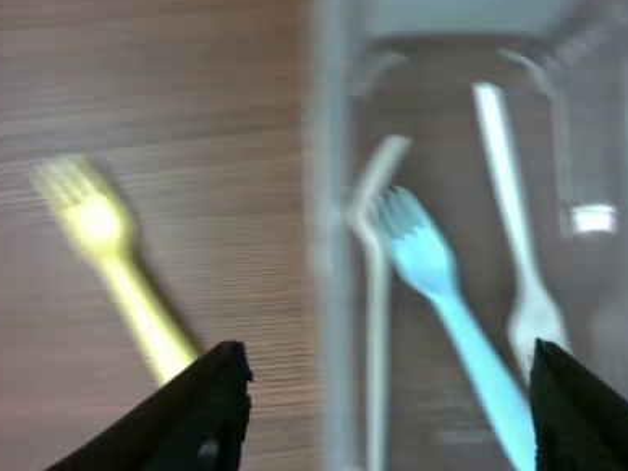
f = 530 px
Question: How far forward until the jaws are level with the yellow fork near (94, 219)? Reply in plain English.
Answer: The forward distance from the fingertips along the tool axis to the yellow fork near (94, 219) is 15.7 centimetres.

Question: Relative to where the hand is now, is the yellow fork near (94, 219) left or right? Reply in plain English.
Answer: Relative to the end effector, the yellow fork near (94, 219) falls on the left.

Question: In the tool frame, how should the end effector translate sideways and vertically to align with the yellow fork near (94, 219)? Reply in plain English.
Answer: Aligning the claw with the yellow fork near (94, 219) in the gripper's frame takes 15.0 centimetres to the left and 6.1 centimetres down.

